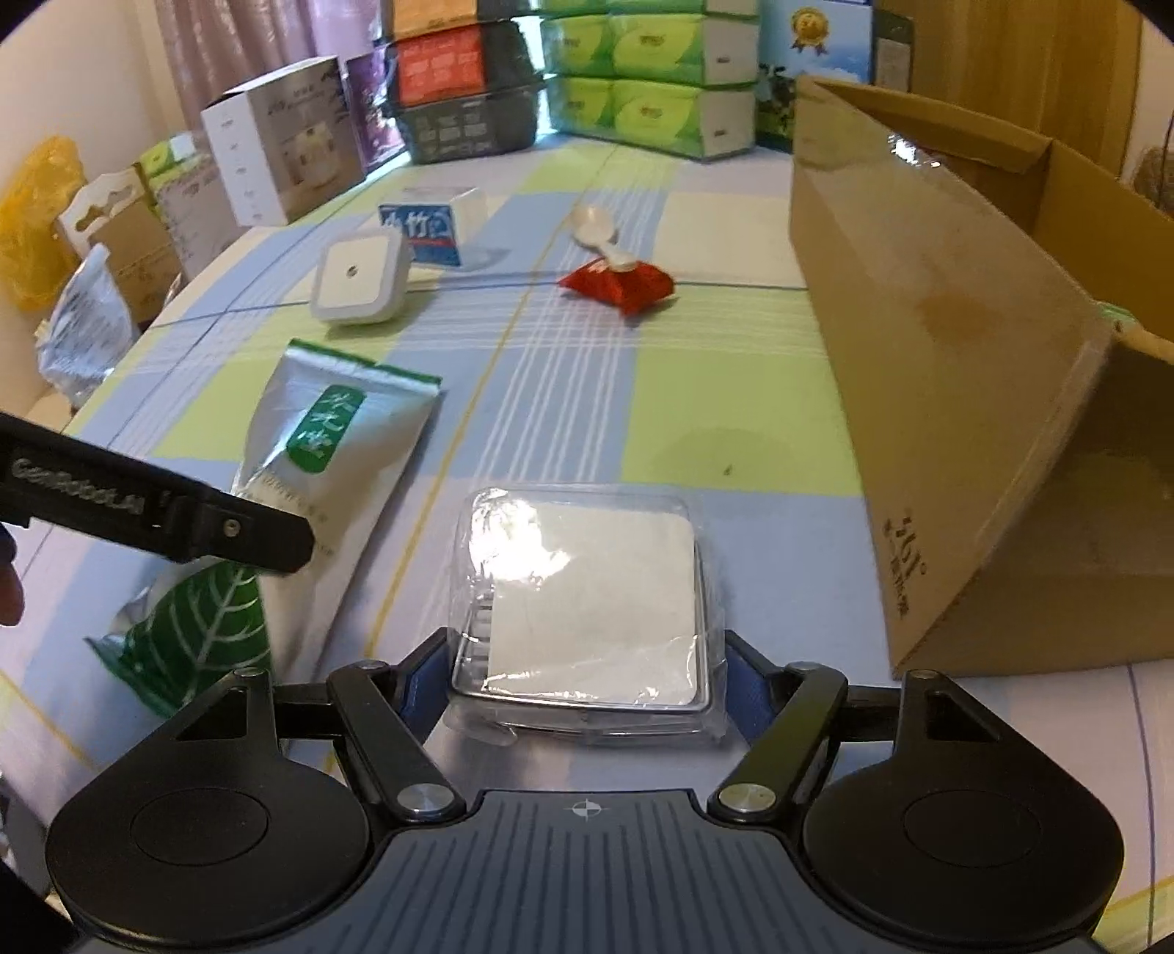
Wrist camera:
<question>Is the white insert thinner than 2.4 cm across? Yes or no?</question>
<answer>No.</answer>
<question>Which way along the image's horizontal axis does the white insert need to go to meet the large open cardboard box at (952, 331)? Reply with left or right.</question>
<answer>Right.</answer>
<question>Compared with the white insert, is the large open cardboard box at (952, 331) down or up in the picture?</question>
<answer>Up.</answer>
